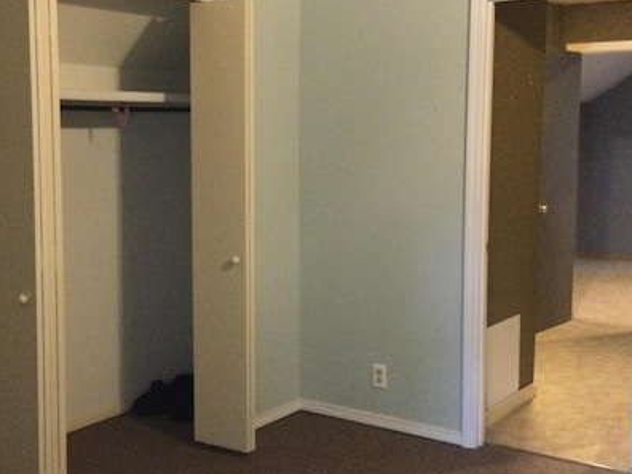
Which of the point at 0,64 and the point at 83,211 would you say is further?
the point at 83,211

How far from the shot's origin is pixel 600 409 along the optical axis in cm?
472

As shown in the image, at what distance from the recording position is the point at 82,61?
13.7 feet

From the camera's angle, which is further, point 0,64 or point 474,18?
point 474,18

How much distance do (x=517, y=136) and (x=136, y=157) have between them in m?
1.86

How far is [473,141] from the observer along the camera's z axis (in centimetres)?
399

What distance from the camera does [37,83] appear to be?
2798 mm

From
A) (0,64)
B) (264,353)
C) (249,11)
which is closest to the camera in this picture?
(0,64)

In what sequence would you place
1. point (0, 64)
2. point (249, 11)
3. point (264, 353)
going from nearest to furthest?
point (0, 64), point (249, 11), point (264, 353)

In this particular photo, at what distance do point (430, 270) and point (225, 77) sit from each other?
1238 mm

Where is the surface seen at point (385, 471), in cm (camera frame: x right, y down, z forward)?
(28, 94, 380)

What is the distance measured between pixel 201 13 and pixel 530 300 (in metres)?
2.31

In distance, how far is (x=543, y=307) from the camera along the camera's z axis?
21.9 ft

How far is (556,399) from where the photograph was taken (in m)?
4.91

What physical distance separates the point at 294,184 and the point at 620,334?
10.3 ft

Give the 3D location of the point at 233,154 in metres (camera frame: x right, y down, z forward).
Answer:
(-0.33, -0.33, 3.76)

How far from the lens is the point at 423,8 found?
4.06 metres

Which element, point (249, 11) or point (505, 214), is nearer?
point (249, 11)

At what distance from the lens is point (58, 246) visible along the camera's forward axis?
116 inches

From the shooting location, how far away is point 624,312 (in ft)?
24.0

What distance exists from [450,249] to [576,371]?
183 centimetres

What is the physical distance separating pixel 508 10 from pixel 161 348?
2352 mm

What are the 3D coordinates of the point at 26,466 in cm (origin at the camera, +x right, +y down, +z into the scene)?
(-93, 74, 297)
